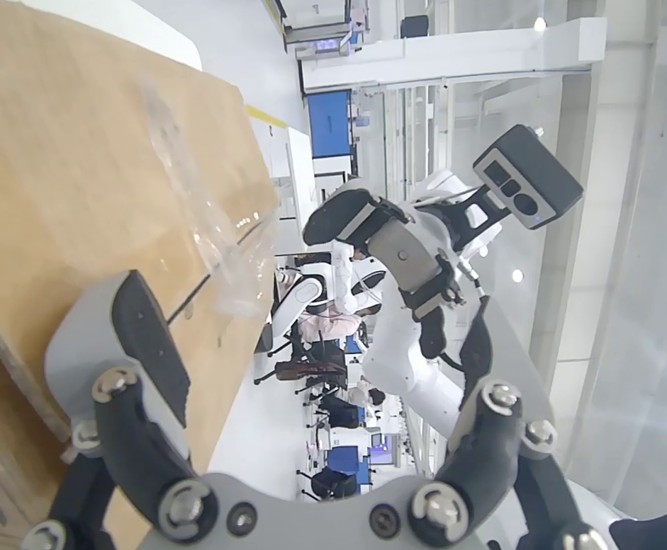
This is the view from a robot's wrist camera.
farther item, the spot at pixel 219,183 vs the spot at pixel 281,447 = the spot at pixel 281,447
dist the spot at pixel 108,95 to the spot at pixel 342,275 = 1.8 m
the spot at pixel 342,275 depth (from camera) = 1.9 m
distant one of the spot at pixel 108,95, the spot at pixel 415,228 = the spot at pixel 415,228
